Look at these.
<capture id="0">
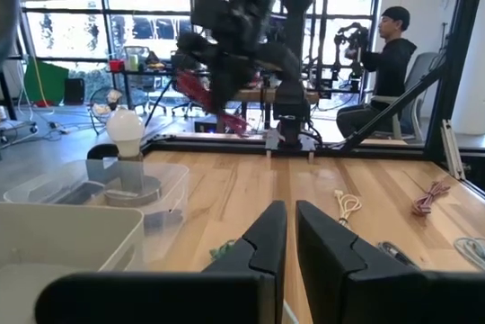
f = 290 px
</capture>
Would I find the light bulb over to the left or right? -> left
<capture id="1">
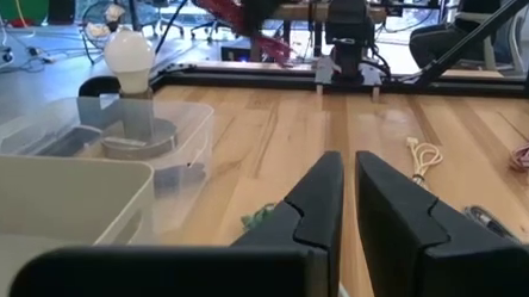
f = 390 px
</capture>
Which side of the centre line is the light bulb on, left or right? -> left
